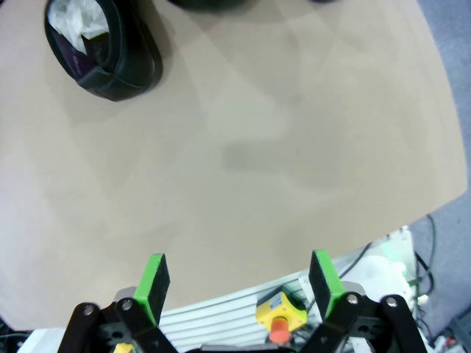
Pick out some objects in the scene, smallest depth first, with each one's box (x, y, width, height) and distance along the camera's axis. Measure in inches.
1. black shoe: [45, 0, 118, 101], 7.6 in
2. white crumpled paper: [48, 0, 61, 54], 7.9 in

